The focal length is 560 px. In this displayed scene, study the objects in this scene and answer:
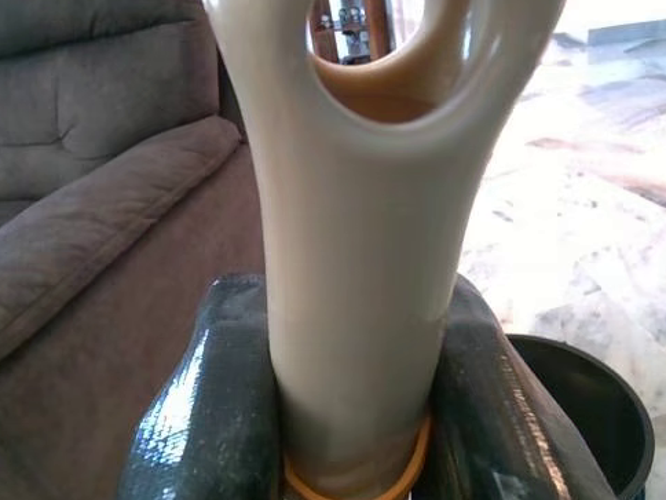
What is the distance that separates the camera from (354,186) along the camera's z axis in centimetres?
6.6

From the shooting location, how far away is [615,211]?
5.000 feet

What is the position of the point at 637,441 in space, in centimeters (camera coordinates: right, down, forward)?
(35.6, 22.5, 67.8)

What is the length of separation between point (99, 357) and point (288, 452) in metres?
0.83

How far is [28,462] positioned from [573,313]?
1.07 metres

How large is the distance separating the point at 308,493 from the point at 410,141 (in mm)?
44

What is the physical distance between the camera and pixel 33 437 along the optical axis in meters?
0.75

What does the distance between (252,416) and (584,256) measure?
1.46m

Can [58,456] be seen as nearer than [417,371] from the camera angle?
No

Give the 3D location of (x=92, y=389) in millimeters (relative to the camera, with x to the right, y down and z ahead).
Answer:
(-356, 206, 810)

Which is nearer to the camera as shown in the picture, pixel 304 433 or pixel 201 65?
pixel 304 433

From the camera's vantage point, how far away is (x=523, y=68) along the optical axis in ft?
0.26

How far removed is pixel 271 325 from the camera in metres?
0.06

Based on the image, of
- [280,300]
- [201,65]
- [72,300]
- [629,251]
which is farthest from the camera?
[629,251]

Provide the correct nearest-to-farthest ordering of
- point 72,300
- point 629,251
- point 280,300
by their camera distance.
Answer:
1. point 280,300
2. point 72,300
3. point 629,251

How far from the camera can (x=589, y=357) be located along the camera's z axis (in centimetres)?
75.6

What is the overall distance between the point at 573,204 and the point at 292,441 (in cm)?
167.1

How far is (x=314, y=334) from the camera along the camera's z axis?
58 mm

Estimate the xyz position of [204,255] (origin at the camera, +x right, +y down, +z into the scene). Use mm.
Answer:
(-229, 10, 989)

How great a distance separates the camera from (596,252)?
4.580 feet

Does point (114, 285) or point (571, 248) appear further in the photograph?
point (571, 248)

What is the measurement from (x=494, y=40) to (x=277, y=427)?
0.05 meters

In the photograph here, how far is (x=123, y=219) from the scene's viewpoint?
2.759 feet
